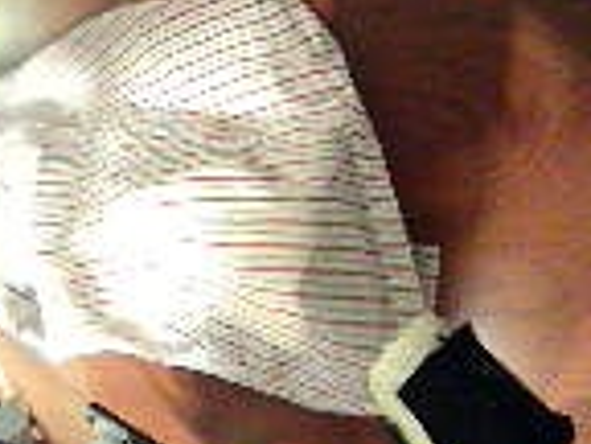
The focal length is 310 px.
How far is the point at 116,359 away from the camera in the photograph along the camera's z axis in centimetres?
23.3

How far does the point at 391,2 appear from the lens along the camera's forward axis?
0.105 metres

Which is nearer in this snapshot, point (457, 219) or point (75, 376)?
point (457, 219)

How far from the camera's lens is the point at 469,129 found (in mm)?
105

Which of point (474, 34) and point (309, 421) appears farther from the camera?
point (309, 421)

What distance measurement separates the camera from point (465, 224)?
11.2 cm

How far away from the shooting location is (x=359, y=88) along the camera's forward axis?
117 millimetres

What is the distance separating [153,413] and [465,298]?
26.8 centimetres

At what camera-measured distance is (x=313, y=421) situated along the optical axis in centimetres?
15.9

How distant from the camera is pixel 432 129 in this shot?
11.0cm

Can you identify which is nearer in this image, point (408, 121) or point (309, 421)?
point (408, 121)

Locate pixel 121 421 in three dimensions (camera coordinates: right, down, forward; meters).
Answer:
(-0.281, 0.321, 0.390)

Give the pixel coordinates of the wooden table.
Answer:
[556, 154]

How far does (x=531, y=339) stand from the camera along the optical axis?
10.6 cm

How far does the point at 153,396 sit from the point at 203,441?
0.191 feet

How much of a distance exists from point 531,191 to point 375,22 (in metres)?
0.084

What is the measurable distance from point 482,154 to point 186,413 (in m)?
0.255

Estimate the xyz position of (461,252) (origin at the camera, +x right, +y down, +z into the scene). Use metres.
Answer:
(0.065, 0.010, 0.114)

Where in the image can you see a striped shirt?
(207, 195)
